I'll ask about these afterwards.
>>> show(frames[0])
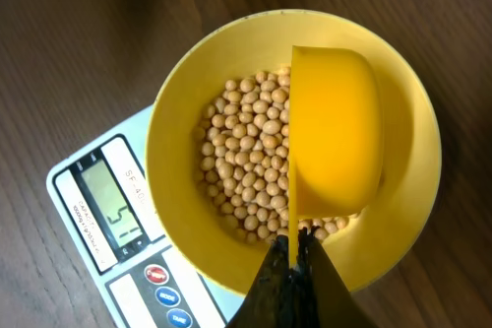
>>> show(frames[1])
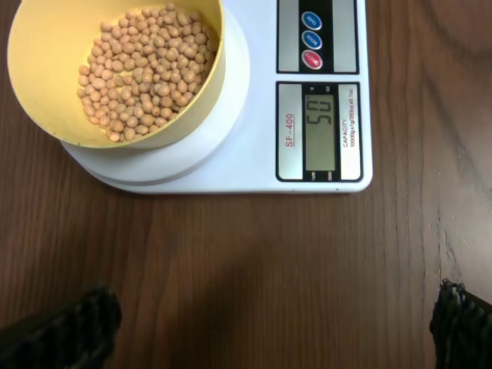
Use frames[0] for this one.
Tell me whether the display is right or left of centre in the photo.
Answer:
Left
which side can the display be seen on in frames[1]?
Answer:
Right
